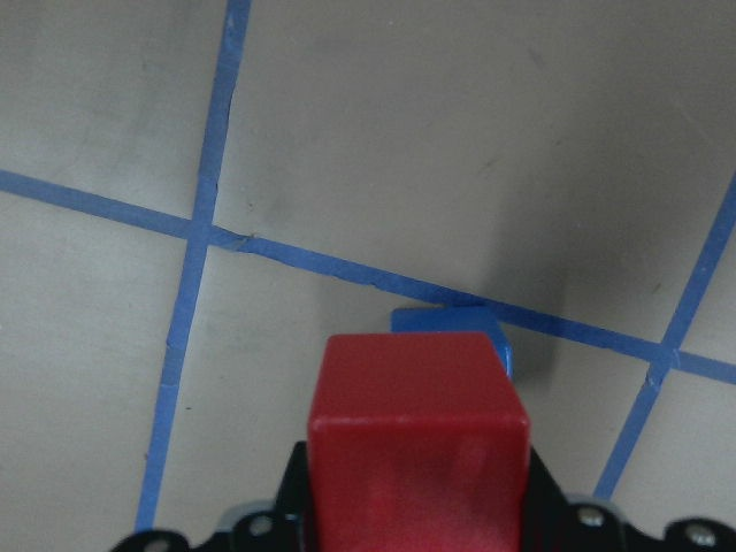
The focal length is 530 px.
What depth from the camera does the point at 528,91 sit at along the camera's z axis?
0.759ft

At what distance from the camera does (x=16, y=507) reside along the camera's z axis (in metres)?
0.30

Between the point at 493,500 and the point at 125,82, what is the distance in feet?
0.74

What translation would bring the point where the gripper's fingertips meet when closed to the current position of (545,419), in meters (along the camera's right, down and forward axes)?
(0.078, 0.015, 0.113)

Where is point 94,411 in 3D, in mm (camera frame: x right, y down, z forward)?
(-145, 70, 281)

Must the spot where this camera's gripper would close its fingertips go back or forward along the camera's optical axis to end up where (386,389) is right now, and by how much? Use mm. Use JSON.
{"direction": "back", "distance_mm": 30}

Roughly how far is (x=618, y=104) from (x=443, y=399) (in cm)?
17.4

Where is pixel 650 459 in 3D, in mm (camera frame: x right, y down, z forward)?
(147, 95, 278)

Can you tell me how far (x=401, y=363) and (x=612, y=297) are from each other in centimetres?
15.6

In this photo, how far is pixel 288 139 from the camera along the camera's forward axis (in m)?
0.24

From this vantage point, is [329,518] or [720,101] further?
[720,101]

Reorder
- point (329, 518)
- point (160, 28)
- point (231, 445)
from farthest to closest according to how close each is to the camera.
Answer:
point (231, 445)
point (160, 28)
point (329, 518)

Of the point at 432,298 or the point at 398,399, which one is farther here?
the point at 432,298

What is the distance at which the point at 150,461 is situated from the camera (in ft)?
0.94

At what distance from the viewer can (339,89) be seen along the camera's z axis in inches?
9.20

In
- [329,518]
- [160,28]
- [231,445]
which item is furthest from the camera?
[231,445]

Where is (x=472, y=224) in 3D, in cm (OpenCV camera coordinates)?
(4.8, -2.5, 24.8)

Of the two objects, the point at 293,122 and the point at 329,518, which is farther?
the point at 293,122

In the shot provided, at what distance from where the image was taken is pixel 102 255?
0.26m

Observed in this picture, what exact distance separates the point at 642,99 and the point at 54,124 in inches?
10.30

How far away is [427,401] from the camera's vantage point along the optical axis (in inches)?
4.92

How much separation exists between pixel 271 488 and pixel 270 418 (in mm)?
43

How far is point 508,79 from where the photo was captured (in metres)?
0.23

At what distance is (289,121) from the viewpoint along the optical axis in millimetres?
238

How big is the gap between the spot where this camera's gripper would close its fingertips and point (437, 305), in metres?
0.11

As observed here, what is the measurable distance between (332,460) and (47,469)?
0.811 feet

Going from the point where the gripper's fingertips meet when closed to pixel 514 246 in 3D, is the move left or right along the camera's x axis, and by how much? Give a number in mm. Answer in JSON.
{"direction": "right", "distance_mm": 56}
